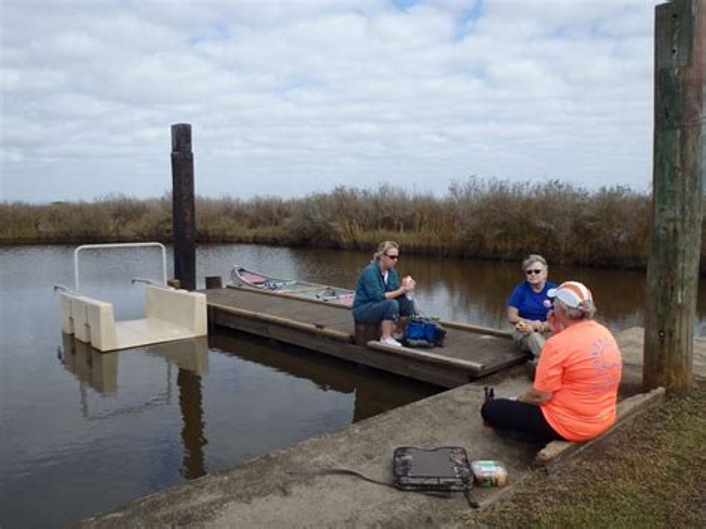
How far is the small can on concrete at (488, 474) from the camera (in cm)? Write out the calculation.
Endpoints: (472, 472), (507, 473)
Physical size ~ 21.4 cm
Size in pixels = sqrt((507 - 472)**2 + (473 - 472)**2) = 35 px
Focal length ~ 610 px
Distance = focal length * physical size / size in pixels = 610 * 21.4 / 35 = 373.0 cm
